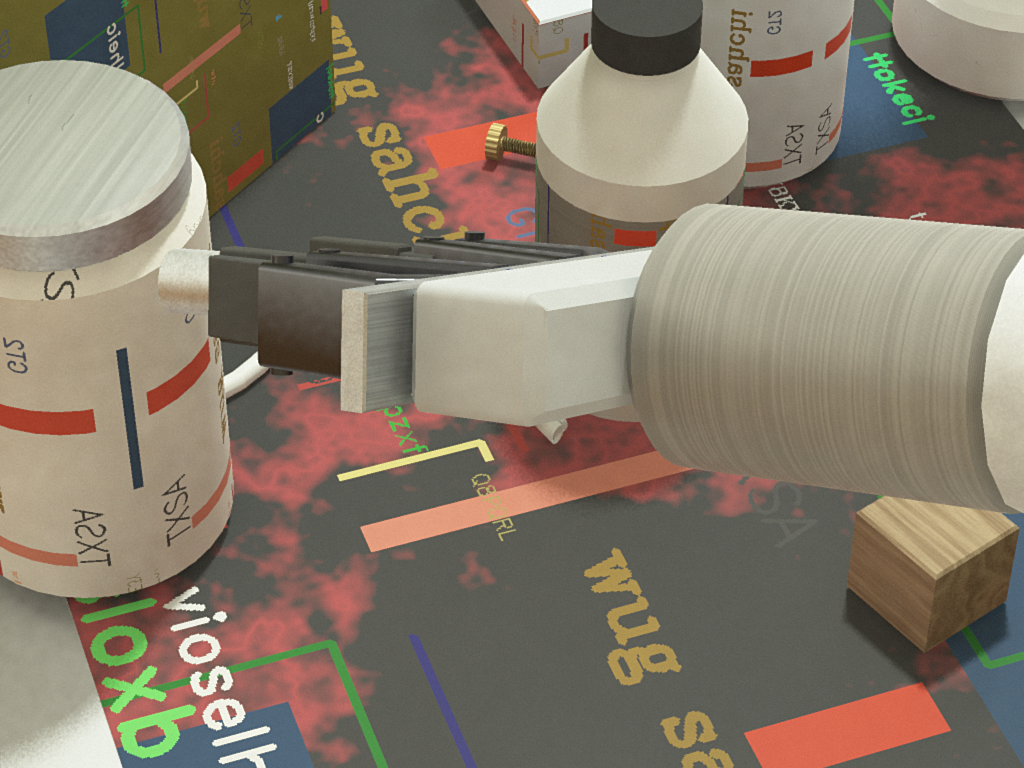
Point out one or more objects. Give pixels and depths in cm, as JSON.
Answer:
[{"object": "cube", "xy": [931, 565], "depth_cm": 75.1}]

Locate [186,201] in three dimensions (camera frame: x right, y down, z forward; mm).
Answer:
(-83, -46, 721)

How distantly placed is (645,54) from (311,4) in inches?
6.88

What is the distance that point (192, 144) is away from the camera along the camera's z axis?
2.866 feet

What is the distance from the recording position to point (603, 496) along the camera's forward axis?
81.2cm

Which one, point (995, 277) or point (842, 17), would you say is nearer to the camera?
point (995, 277)

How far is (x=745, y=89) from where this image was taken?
876 mm

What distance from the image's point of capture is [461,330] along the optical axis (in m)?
0.522

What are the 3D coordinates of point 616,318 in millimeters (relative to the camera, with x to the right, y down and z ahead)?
(20, -12, 534)

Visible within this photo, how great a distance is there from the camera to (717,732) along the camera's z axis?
0.749 m

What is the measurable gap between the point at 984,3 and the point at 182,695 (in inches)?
14.15

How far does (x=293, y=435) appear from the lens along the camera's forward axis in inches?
32.65

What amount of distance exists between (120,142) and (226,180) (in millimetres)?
186

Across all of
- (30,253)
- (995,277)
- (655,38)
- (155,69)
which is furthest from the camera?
(155,69)

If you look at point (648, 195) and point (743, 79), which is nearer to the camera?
point (648, 195)

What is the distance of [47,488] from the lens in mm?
746

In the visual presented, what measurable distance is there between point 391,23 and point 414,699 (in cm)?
30.1

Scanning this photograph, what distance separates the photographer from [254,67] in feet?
2.907
